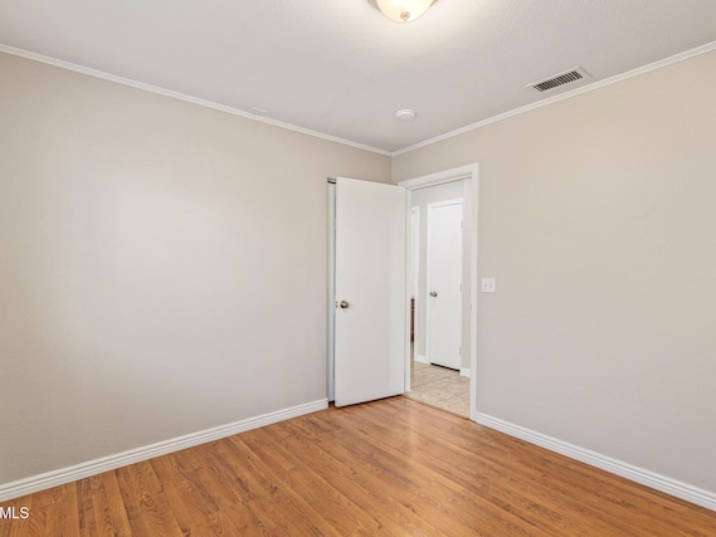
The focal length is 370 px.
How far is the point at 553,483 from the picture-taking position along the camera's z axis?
2301 millimetres

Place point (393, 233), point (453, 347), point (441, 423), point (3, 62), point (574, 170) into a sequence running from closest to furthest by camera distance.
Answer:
point (3, 62)
point (574, 170)
point (441, 423)
point (393, 233)
point (453, 347)

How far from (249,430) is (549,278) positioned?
8.48 feet

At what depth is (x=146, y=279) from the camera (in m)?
2.45

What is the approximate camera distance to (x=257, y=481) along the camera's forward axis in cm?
226

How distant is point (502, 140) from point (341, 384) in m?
2.52

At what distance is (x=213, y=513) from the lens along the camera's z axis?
195 cm

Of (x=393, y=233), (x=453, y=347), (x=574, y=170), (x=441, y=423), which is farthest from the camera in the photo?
(x=453, y=347)

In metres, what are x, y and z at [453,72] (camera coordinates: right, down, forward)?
(0.59, -1.22, 2.34)

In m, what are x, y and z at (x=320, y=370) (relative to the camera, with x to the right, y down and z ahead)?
(-0.36, 0.95, 3.44)

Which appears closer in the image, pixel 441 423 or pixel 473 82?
pixel 473 82

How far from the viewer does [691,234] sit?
7.14ft

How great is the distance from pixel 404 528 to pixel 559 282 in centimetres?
190

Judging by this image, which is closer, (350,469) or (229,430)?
(350,469)

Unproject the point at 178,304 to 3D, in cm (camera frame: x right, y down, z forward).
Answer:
(-129, 26, 259)

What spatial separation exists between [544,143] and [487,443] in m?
2.26

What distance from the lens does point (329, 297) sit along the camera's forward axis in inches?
138

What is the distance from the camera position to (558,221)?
8.89 feet

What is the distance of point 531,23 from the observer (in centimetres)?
187

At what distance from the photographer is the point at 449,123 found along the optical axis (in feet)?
10.4

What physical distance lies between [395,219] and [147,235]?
89.8 inches

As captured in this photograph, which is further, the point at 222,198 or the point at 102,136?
the point at 222,198

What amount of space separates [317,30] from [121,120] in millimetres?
1438
